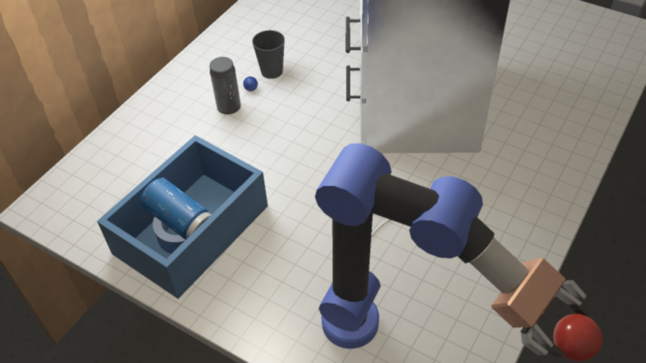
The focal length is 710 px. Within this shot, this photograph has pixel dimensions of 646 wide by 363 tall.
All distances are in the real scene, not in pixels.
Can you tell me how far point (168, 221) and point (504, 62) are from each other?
3.338 ft

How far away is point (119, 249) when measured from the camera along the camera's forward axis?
1510mm

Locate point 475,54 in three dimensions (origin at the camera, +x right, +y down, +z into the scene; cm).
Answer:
(32.0, -26.7, 149.8)

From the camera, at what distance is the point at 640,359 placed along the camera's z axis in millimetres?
2088

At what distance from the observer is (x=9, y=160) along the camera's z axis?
173.5 cm

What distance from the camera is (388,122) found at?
1657mm

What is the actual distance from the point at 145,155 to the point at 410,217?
89.1 centimetres

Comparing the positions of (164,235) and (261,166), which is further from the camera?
(261,166)

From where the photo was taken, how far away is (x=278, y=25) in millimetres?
2078

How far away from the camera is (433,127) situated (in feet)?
5.46

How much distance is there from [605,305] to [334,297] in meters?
1.24

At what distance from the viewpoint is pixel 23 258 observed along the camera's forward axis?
1910 millimetres

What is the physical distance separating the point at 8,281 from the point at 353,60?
4.420 ft

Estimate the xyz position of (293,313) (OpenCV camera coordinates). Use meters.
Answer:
(-0.059, 0.269, 1.456)

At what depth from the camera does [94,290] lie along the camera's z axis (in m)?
2.25

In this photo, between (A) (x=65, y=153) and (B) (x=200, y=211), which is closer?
(B) (x=200, y=211)

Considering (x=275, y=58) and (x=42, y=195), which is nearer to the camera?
(x=42, y=195)
